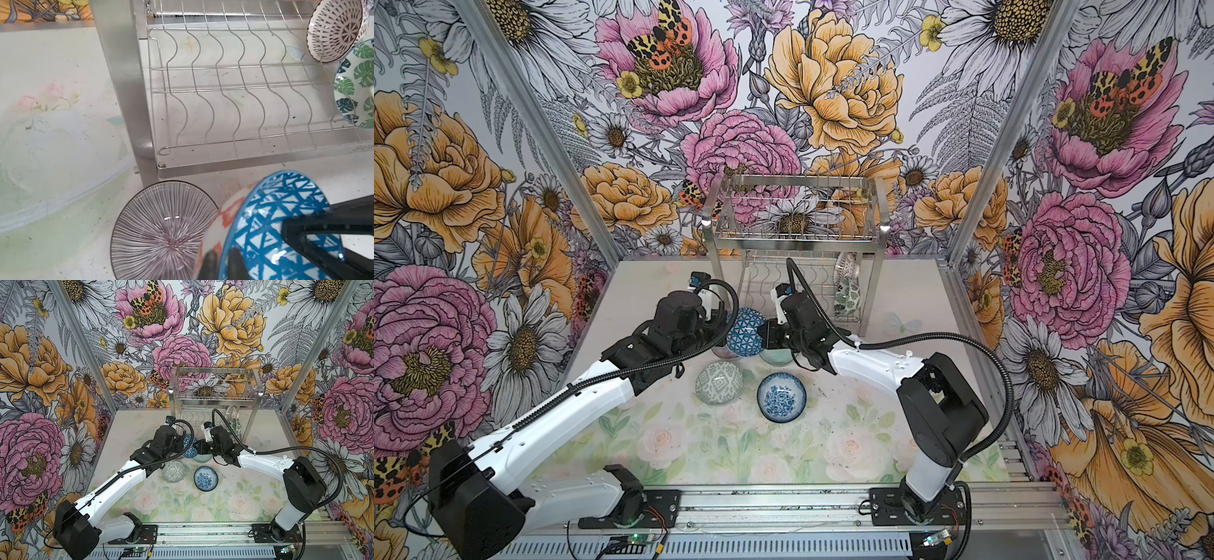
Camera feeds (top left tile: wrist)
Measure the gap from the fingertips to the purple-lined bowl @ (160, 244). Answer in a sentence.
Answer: The purple-lined bowl @ (160, 244) sits 9.1 in from the gripper's fingertips.
